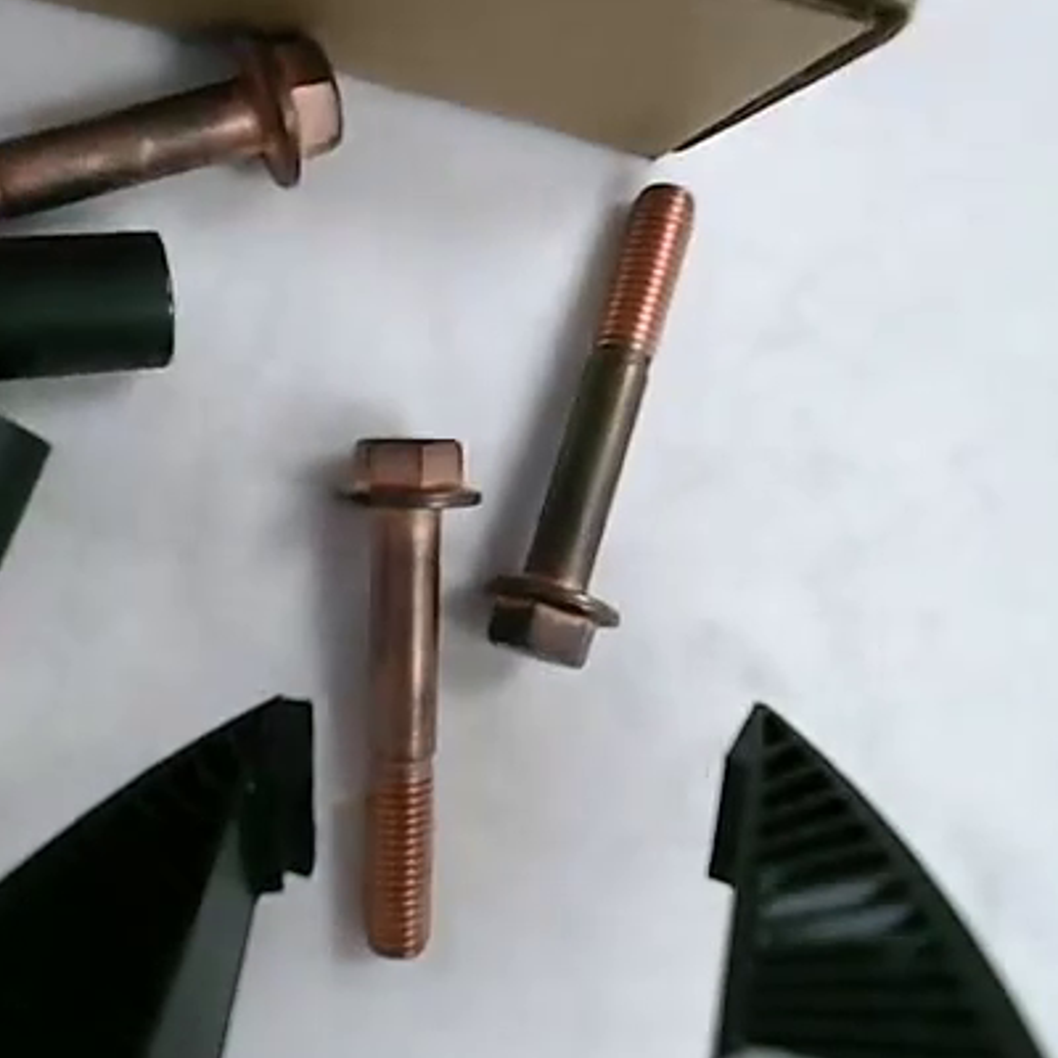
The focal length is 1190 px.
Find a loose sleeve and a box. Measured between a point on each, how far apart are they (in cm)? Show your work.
Loose sleeve: pixel (27, 308), depth ~ 15.5 cm
Box: pixel (585, 11), depth ~ 15.4 cm
Difference in the image plane ~ 8.1 cm
Depth difference = 15.5 - 15.4 = 0.1 cm
Distance = sqrt(difference in the image plane**2 + depth difference**2) = sqrt(8.1**2 + 0.1**2) = 8.1 cm
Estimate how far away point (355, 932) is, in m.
0.18
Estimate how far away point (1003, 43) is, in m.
0.23
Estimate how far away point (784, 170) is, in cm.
20.9
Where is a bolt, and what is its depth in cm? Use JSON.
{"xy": [400, 686], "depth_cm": 17.6}
